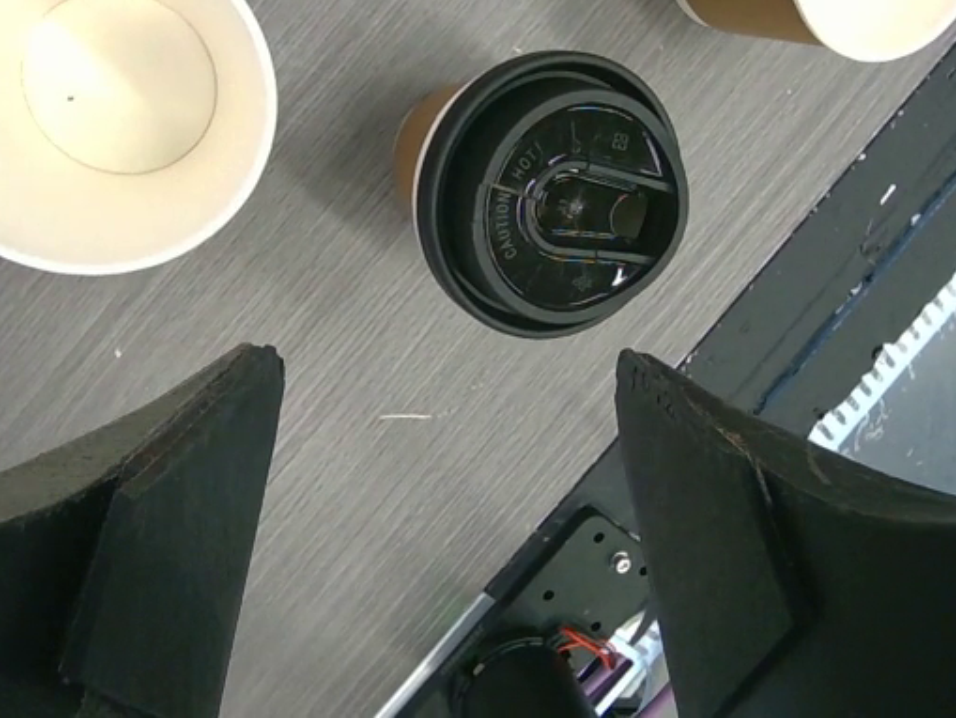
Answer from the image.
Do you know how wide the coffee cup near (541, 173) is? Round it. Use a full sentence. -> The real-world width of the coffee cup near (541, 173) is close to 0.08 m.
